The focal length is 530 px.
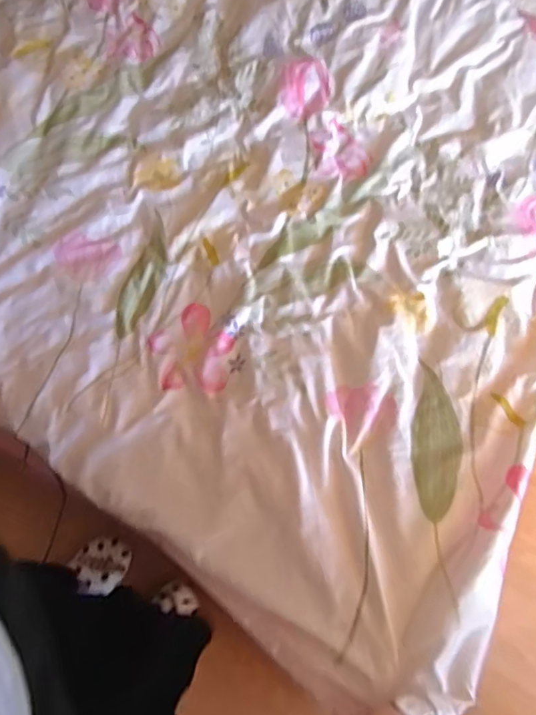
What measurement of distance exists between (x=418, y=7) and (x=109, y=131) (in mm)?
773

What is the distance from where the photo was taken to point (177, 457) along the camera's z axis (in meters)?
0.868

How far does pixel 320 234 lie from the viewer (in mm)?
1054

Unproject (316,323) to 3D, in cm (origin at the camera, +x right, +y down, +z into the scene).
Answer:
(8.3, -7.6, 96.2)

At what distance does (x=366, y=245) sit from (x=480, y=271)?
0.766 ft

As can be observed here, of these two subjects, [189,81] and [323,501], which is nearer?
[323,501]

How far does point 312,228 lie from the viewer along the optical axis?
1.051 m

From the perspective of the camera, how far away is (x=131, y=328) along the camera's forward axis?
97.2 cm

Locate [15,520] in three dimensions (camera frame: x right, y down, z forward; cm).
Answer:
(-49.4, 29.5, 106.8)

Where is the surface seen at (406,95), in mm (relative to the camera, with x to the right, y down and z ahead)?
(315, -612, 1144)

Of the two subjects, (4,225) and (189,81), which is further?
(189,81)

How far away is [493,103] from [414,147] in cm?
21.7

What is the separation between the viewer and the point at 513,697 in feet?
3.991

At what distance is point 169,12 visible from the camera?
117.3 cm

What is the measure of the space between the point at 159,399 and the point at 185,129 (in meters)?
0.607

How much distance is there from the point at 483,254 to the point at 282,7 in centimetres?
72.8

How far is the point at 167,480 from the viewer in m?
0.853

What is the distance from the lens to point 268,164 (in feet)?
3.600

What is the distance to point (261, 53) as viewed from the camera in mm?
1124

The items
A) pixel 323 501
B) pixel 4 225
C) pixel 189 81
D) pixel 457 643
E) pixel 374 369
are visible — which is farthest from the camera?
pixel 189 81

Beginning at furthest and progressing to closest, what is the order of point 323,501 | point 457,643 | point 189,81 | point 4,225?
point 189,81, point 4,225, point 323,501, point 457,643

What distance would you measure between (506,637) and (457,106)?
3.823ft
